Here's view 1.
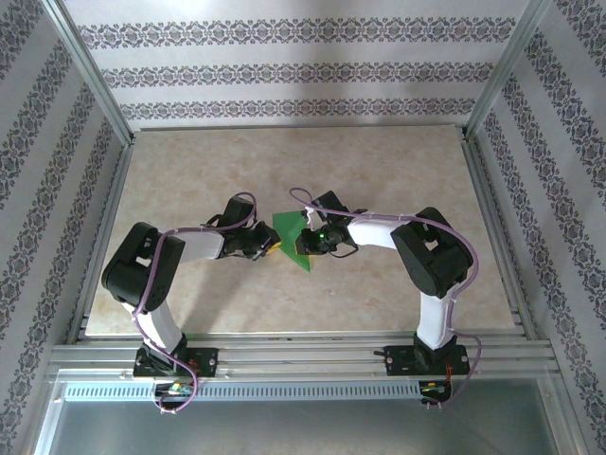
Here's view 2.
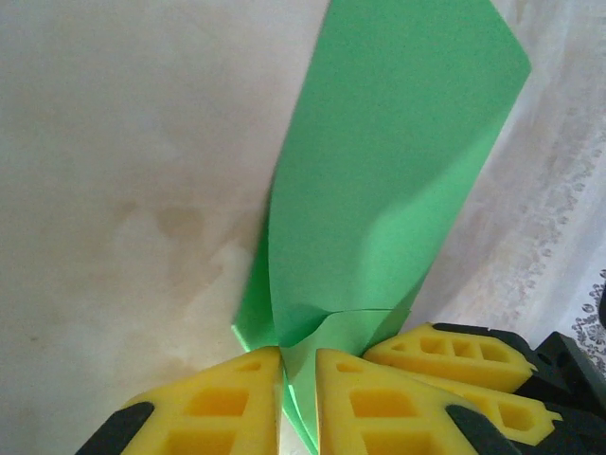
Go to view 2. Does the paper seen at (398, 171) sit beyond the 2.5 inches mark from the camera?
Yes.
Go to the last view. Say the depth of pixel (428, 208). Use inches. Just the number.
5.5
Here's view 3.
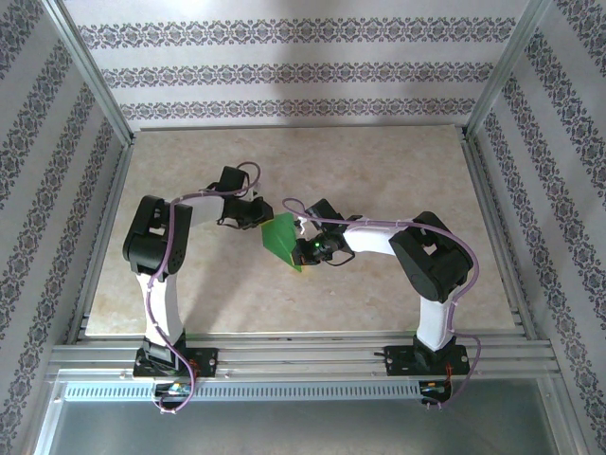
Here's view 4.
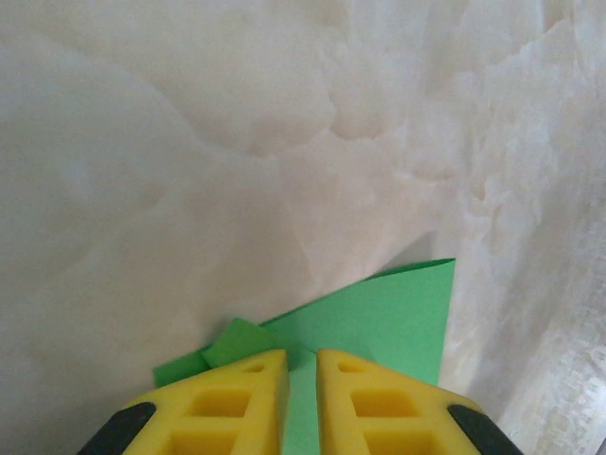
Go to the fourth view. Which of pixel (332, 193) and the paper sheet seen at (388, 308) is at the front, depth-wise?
pixel (332, 193)
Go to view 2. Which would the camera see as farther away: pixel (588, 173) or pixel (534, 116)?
pixel (588, 173)
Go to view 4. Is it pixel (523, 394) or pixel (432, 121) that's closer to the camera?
pixel (432, 121)
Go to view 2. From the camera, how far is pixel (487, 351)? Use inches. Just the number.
5.9
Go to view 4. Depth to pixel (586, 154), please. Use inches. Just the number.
8.5
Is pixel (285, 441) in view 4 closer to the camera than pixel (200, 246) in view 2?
No.
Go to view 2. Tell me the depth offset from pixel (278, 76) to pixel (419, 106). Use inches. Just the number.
1.5
